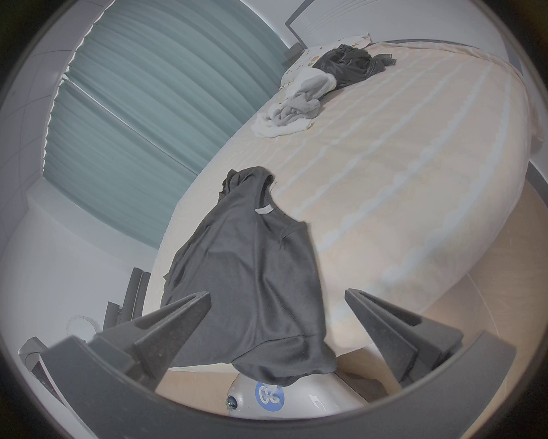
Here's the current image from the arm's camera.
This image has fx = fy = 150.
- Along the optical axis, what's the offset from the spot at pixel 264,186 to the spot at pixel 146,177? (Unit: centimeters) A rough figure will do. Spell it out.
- One hundred twelve centimetres
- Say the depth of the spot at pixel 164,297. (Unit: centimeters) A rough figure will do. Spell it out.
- Forty-five centimetres
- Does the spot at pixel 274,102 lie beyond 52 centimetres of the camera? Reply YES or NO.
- YES
